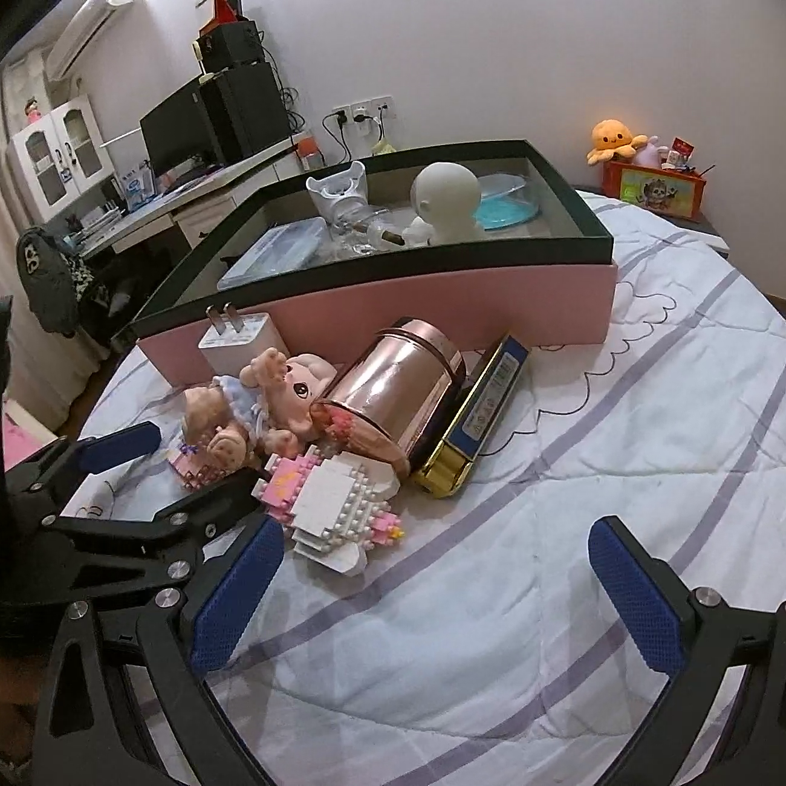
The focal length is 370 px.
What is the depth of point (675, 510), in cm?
11.5
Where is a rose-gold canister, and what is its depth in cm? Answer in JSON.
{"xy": [384, 407], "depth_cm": 12.7}
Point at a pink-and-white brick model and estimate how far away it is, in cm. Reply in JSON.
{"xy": [334, 508], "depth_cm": 11.7}
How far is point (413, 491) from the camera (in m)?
0.144
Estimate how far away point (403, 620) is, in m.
0.112
